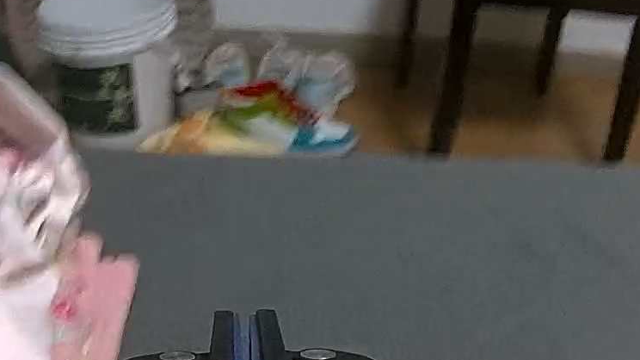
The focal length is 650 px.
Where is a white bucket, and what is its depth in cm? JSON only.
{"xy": [107, 34], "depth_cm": 104.4}
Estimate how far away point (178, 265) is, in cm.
28.1
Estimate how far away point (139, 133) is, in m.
1.164
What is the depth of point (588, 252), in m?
0.279
